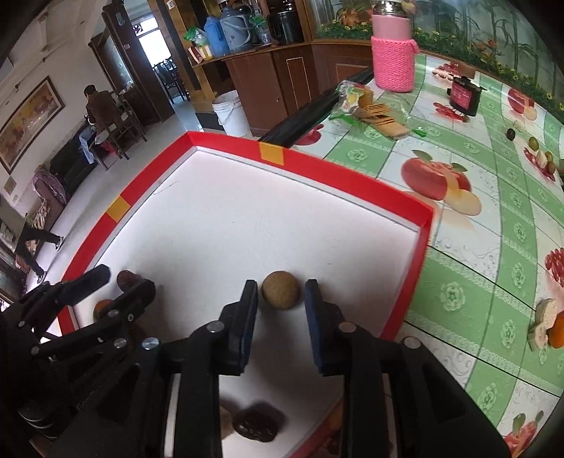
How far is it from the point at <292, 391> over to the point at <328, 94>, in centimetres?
~39.2 cm
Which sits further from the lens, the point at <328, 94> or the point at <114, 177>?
It would be the point at <114, 177>.
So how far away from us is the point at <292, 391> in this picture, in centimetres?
9.9 cm, roughly.
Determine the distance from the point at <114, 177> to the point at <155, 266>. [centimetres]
Around 295.0 cm, point to point.
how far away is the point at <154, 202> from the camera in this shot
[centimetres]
Roughly 20.6 cm from the viewpoint.
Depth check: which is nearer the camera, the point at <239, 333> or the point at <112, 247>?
The point at <239, 333>, it seems.
